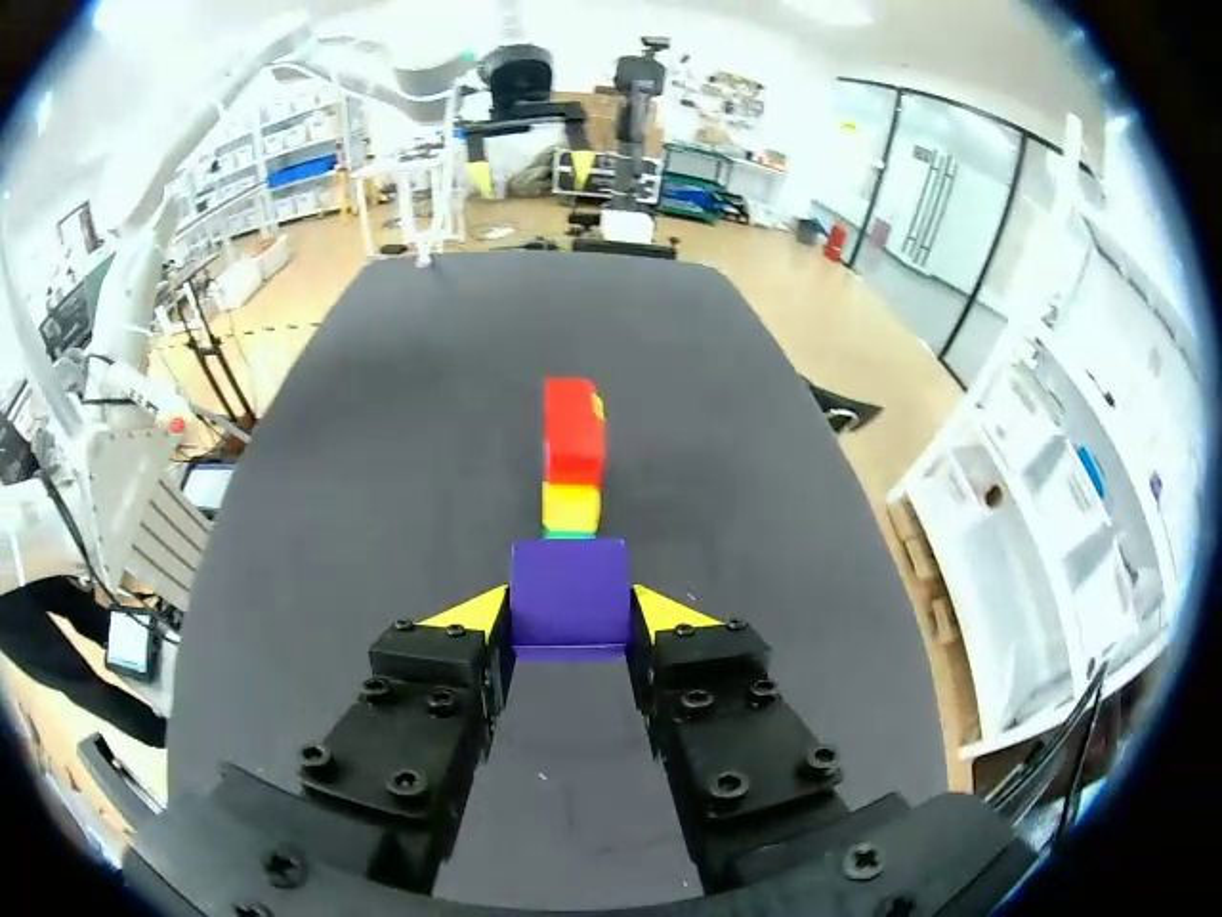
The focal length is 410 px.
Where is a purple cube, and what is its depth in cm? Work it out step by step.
Pixel: (568, 591)
Opposite edges: (510, 599), (631, 599)
Apparent span = 631 − 510 = 121 px
Physical span ≈ 3.3 cm
Distance = focal length × physical span / apparent span = 410 × 3.3 / 121 = 11.2 cm
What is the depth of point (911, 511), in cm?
123.5
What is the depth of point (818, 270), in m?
2.881
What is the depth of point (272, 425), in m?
0.354
